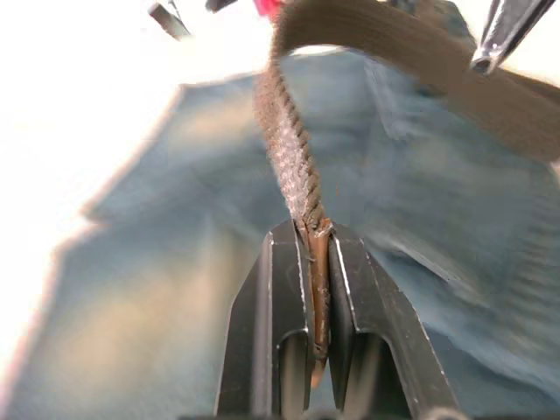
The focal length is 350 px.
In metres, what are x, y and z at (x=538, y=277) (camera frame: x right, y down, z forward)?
(0.115, 0.031, 0.151)

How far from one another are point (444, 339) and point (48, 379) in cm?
24.1

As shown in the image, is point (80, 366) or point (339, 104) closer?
point (80, 366)

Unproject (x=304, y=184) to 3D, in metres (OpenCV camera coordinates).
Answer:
(0.007, -0.006, 0.091)

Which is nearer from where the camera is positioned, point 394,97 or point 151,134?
point 394,97

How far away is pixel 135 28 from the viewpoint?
0.940 m

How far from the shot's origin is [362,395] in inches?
2.53

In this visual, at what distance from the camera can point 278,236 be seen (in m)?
0.080

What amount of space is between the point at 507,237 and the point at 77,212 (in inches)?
14.23

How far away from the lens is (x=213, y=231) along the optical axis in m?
0.255

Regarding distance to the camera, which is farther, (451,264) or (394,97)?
(394,97)

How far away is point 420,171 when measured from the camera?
21.0 centimetres

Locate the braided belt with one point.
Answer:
(289, 148)

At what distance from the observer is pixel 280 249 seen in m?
0.075

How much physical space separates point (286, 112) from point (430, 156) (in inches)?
5.44

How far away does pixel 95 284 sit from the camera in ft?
0.861

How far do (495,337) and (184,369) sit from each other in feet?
0.515

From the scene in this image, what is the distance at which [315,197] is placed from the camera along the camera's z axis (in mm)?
88
